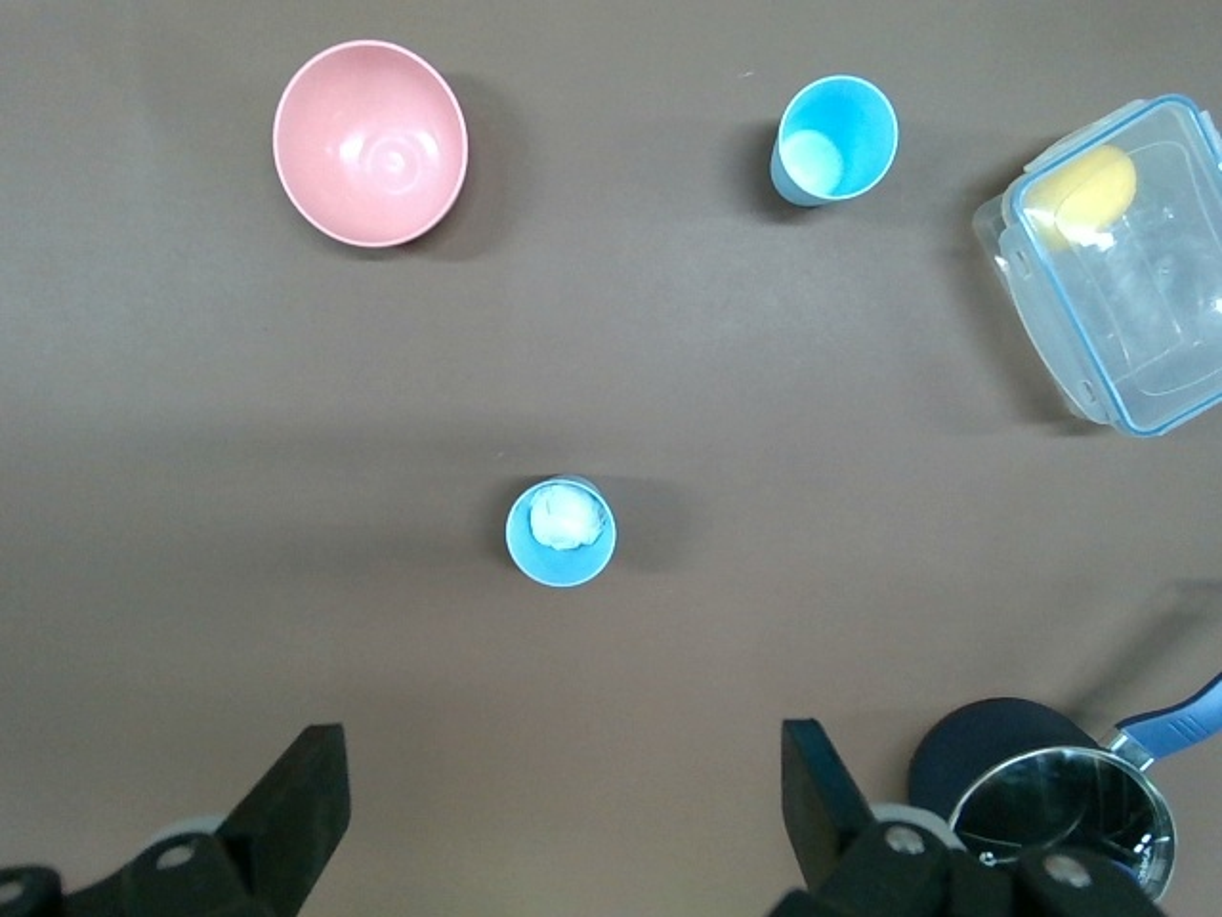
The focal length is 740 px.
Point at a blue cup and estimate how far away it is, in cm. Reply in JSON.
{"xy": [837, 138], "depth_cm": 53.4}
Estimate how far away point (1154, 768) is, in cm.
62.1
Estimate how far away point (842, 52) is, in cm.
53.6
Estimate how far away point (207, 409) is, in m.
0.587
